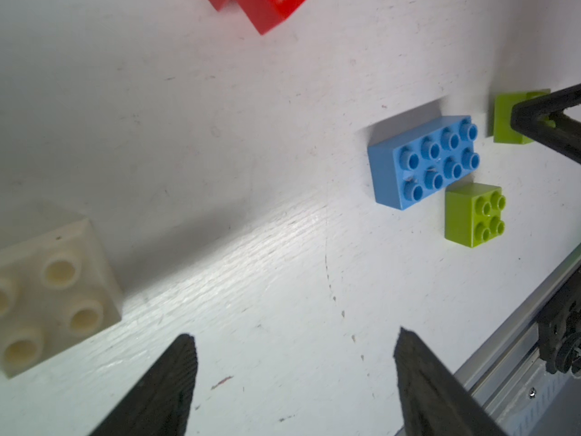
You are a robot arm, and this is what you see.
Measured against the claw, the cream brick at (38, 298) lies left.
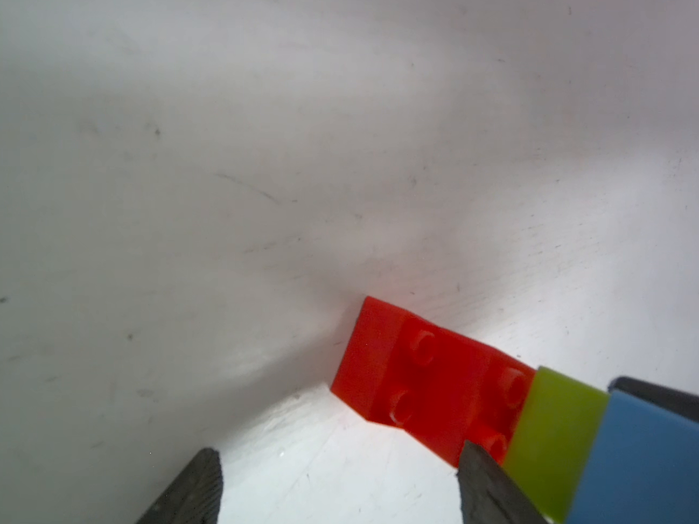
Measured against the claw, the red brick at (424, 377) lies right.
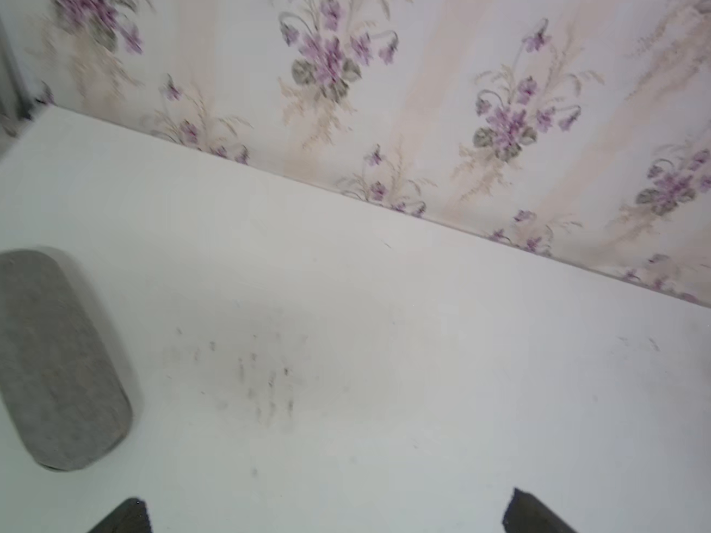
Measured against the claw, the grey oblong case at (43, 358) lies left.
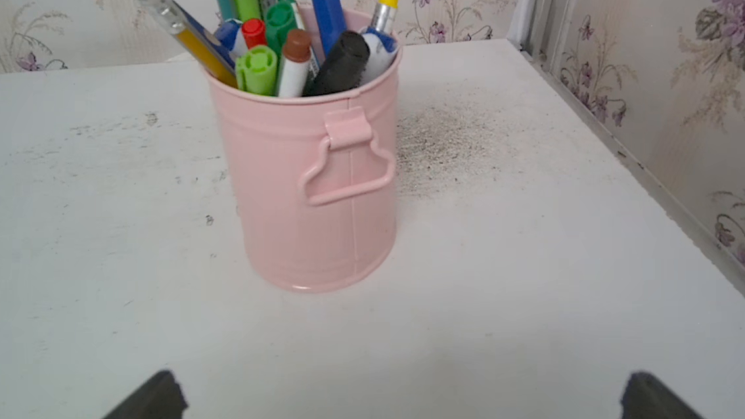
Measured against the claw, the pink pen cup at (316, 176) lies left.
